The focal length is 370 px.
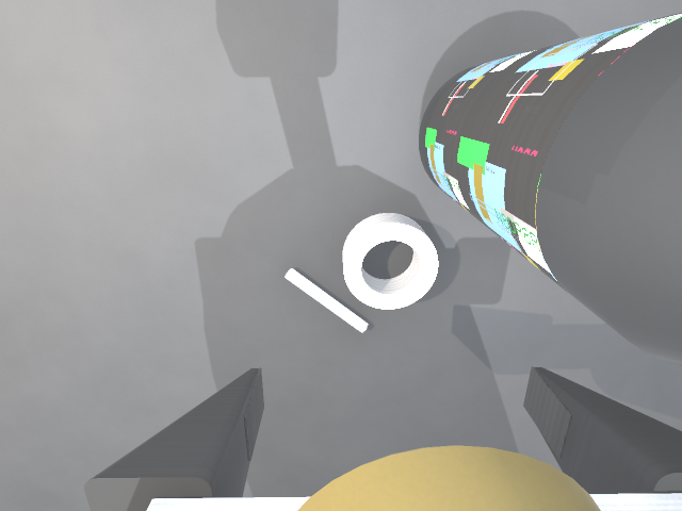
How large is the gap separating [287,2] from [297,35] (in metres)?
0.014

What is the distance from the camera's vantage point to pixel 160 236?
0.684 feet

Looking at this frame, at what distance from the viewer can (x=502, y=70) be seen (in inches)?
4.80

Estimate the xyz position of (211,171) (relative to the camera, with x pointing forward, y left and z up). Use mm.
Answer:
(195, 69, 44)

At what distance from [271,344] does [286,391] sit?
1.57 inches

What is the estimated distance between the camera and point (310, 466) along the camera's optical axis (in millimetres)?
283

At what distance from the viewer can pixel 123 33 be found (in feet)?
0.557

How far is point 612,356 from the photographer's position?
0.248m

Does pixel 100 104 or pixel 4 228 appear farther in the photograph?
pixel 4 228

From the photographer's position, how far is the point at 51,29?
0.553 feet

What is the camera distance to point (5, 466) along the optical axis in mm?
276

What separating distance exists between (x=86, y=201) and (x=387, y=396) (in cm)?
22.1

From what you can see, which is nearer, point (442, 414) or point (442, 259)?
point (442, 259)

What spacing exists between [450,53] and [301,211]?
0.108 meters

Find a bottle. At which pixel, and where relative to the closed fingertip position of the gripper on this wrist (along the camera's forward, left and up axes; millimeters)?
[578,168], offset (-55, -25, 60)

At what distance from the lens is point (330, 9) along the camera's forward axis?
168 mm

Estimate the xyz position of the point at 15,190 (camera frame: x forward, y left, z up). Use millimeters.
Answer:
(196, 174, 35)

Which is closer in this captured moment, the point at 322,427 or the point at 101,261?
the point at 101,261
